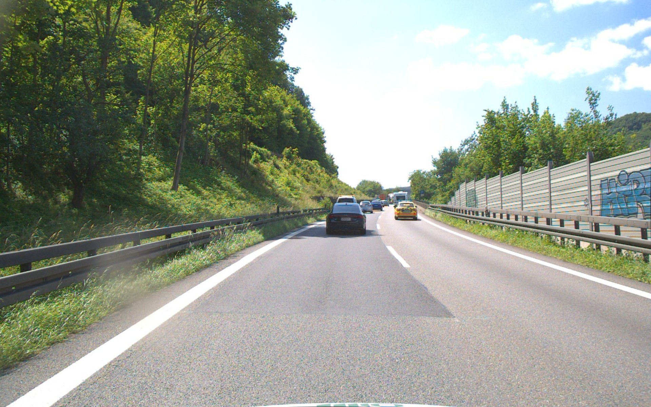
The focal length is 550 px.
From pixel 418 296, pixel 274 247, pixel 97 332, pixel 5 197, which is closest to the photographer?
pixel 97 332

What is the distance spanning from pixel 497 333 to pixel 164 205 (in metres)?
25.8

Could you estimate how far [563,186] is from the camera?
21.8 m

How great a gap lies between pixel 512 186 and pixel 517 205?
4.29 ft

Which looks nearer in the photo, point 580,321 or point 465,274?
point 580,321

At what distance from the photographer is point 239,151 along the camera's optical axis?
54190mm

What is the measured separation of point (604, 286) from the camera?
10.9m

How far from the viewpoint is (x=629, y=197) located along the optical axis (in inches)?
658

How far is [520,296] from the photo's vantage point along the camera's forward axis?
9179 millimetres

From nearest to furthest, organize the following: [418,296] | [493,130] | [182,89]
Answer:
[418,296] → [493,130] → [182,89]

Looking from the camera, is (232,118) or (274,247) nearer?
(274,247)

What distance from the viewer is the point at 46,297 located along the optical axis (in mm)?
6640

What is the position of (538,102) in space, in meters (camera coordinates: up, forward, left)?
(6.00, 35.31, -13.41)

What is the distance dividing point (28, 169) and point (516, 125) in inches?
1098

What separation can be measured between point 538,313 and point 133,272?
6.72 m

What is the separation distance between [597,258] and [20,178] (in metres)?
21.6

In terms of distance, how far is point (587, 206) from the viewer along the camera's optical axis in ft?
64.2

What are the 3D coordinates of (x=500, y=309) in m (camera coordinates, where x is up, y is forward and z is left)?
(-1.54, 8.12, -2.52)

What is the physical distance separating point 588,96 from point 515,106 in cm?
1120

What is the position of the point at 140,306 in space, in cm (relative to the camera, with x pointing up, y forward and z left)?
(-143, 775, 269)

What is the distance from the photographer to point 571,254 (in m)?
15.5

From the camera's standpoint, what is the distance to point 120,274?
941cm

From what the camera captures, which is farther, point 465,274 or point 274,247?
point 274,247
